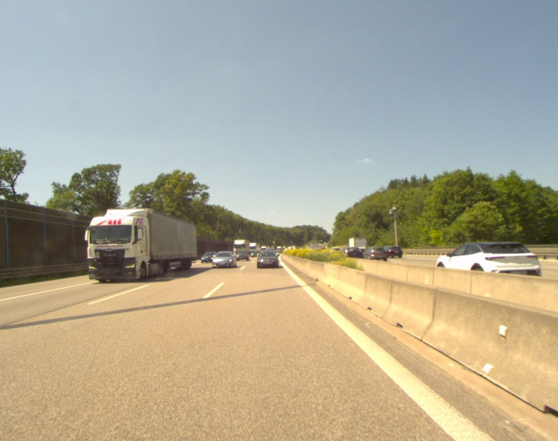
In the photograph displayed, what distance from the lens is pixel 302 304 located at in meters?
11.2

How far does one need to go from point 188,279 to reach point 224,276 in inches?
105

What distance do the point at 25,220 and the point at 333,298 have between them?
2161 cm

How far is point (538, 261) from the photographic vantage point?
32.3ft

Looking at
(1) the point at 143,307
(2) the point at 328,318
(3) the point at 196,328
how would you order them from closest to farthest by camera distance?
(3) the point at 196,328
(2) the point at 328,318
(1) the point at 143,307

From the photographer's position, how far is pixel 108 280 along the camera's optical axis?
18.8m

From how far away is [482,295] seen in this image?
8.22 meters

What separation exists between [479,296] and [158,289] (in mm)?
12220

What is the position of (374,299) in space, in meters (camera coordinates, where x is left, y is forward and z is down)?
(-2.10, 8.50, 1.77)

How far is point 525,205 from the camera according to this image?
75959mm

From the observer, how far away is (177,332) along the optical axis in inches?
302

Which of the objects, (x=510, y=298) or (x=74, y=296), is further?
(x=74, y=296)

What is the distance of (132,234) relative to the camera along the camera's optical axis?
65.3ft

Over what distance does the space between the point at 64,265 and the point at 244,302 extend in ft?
64.9

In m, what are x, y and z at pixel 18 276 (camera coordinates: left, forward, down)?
(14.55, 20.33, 3.15)

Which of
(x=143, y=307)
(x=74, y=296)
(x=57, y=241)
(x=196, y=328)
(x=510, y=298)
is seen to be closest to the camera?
(x=510, y=298)

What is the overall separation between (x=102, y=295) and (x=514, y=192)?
80.8 metres

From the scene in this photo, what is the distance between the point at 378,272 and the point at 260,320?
819 cm

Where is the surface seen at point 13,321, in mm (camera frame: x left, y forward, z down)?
(6791, 9239, 2589)

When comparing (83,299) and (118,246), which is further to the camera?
(118,246)

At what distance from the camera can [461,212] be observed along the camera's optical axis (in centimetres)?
5348

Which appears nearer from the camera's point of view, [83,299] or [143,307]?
[143,307]

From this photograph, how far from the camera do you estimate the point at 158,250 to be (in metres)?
22.8
